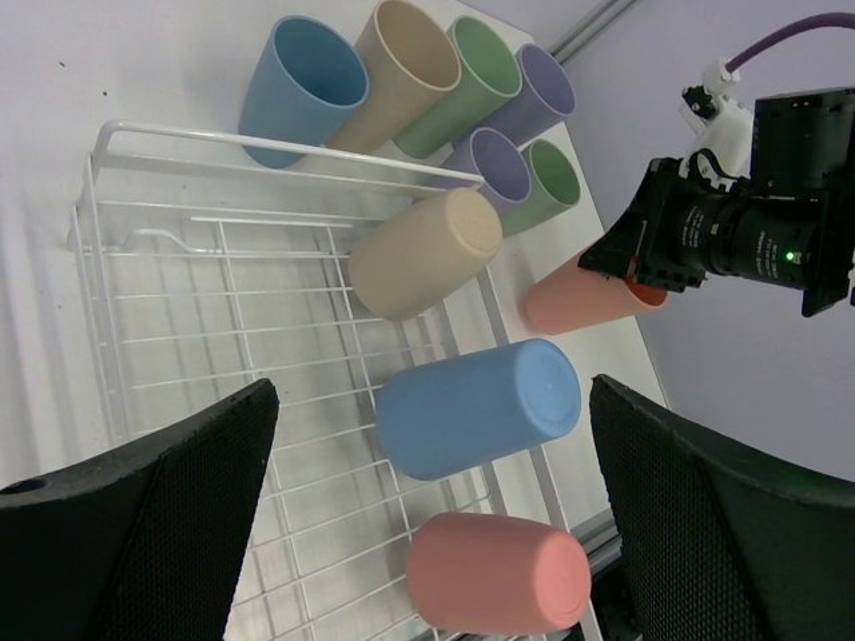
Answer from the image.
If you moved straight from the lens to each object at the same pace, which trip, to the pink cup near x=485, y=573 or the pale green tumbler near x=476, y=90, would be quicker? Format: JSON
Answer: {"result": "the pink cup"}
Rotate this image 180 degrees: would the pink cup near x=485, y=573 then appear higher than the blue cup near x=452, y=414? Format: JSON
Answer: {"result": "yes"}
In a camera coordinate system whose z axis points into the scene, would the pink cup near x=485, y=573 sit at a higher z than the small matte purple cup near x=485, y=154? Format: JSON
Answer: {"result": "no"}
